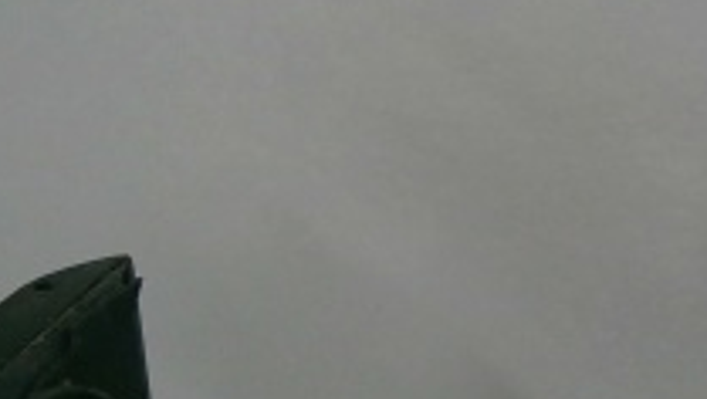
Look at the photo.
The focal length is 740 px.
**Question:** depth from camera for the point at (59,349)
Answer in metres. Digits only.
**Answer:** 0.074

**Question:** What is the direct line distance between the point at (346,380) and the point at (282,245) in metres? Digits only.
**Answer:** 0.037

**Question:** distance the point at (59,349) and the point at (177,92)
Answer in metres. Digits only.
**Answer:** 0.138

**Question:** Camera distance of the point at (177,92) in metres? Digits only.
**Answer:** 0.204

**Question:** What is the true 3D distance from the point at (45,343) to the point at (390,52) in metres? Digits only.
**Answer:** 0.147

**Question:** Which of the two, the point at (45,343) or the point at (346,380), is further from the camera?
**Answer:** point at (346,380)

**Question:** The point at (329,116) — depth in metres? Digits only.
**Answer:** 0.195

